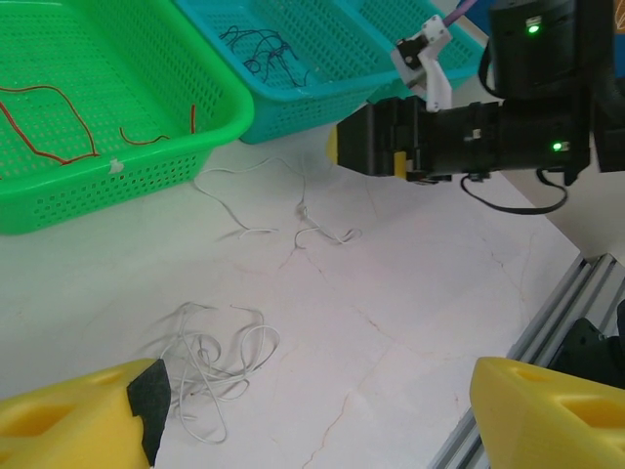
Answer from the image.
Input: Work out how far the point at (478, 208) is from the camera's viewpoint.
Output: About 57.1 centimetres.
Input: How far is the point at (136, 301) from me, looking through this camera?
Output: About 30.8 centimetres.
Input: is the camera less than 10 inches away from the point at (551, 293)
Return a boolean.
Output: False
